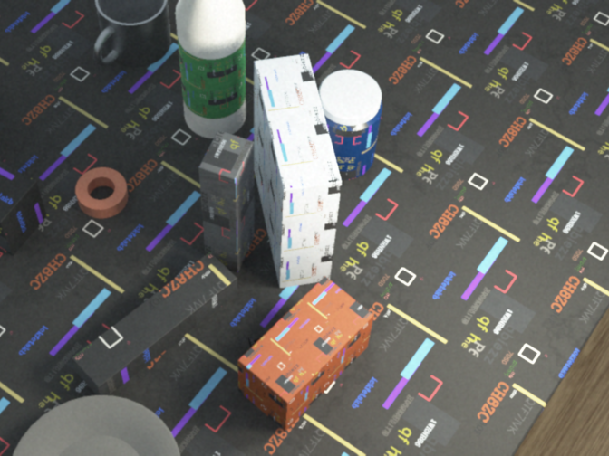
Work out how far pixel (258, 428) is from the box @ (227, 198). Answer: 0.25 m
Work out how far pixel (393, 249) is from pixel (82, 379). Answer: 0.38 m
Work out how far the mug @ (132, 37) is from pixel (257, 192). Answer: 0.25 m
